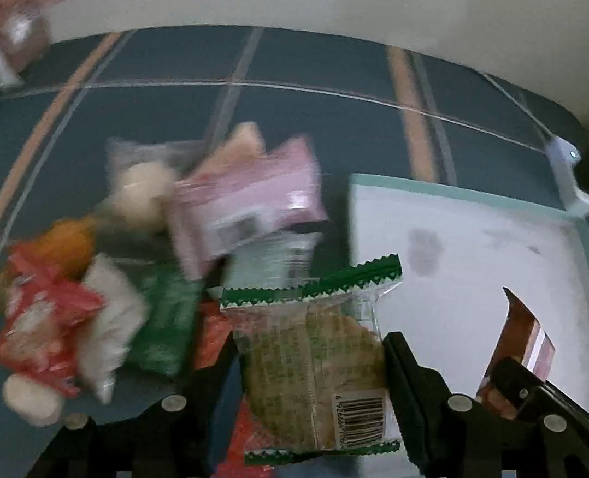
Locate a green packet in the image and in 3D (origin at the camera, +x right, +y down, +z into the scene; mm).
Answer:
(164, 322), at (-84, 53, 200)

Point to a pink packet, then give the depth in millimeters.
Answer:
(249,202), 206 millimeters

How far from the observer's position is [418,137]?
0.337 m

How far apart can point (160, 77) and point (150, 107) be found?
5.7 cm

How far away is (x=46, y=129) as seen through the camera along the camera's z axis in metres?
0.300

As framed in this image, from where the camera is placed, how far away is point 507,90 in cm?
42.9

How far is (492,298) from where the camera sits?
0.835 feet

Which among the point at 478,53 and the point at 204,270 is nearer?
the point at 204,270

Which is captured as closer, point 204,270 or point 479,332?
point 204,270

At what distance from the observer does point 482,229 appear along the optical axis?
287mm

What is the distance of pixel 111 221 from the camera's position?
228mm

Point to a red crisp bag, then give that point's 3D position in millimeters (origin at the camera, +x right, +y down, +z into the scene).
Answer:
(41,333), at (-154, 54, 155)

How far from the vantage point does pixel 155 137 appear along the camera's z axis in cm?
30.1

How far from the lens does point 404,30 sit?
40.9 cm

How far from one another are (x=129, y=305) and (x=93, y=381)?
2.37 inches

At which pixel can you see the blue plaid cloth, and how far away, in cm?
(260, 109), 33.0 cm

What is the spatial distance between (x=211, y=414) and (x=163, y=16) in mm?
532

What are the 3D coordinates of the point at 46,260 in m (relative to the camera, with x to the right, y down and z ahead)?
(-0.179, 0.013, 0.194)

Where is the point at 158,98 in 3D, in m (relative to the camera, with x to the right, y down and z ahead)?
(-0.152, -0.157, 0.329)

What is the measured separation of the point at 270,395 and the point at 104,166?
11.12 inches

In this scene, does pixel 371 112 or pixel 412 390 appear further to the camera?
pixel 371 112
